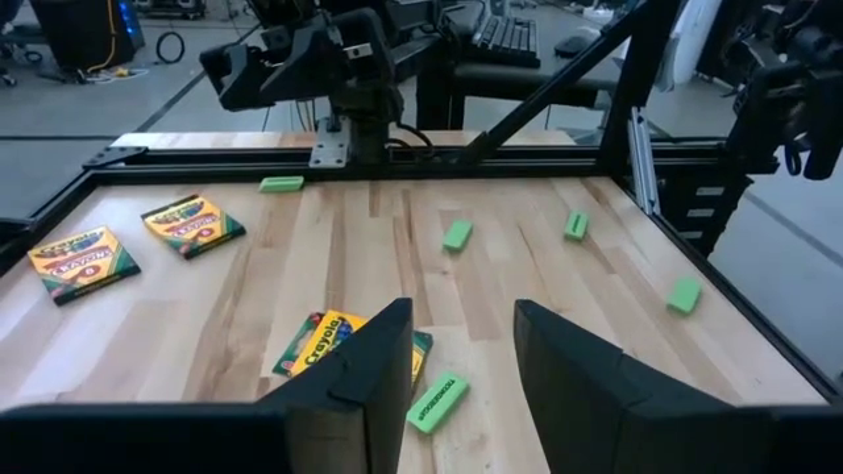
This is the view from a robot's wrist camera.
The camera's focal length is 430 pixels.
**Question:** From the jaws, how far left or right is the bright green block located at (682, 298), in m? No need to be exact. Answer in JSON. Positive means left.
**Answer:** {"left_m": -0.24}

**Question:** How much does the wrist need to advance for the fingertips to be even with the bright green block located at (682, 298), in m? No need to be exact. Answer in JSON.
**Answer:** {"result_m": 0.28}

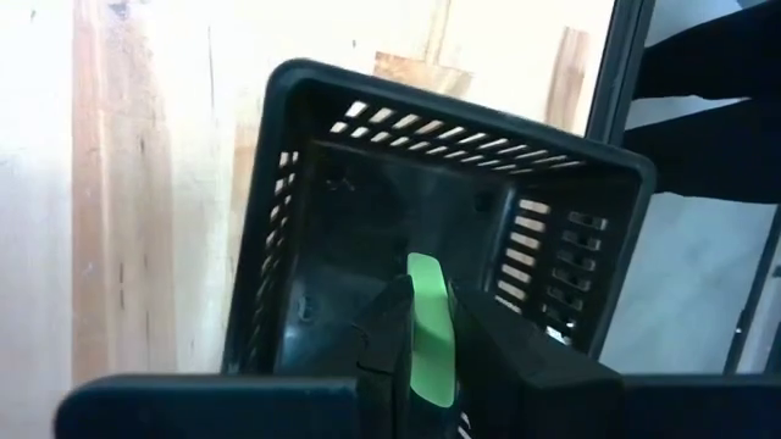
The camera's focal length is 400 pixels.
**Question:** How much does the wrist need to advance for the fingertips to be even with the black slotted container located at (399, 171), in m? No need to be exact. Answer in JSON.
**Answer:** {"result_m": 0.05}

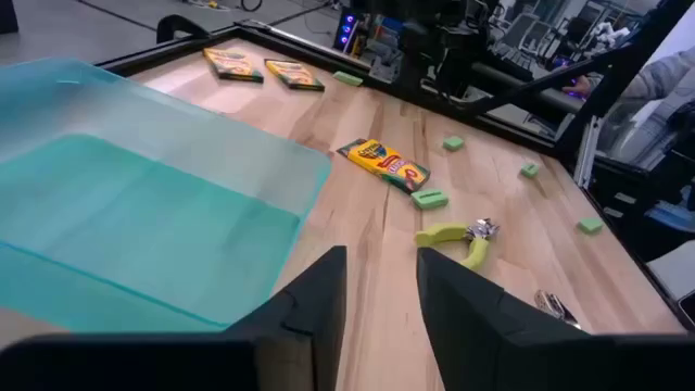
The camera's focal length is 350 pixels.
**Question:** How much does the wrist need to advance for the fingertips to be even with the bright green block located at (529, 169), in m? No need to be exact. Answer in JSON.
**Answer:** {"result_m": 0.36}

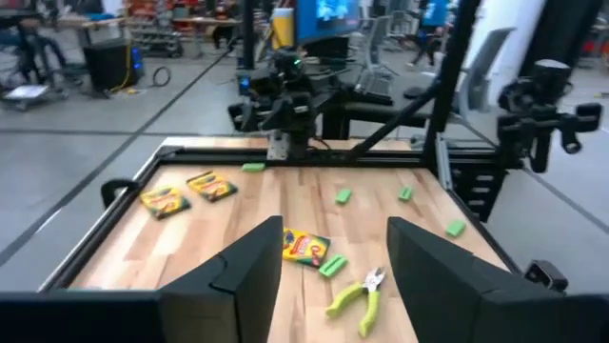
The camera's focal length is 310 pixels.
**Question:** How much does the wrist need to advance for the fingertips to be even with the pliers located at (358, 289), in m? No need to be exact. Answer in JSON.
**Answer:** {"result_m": 0.25}

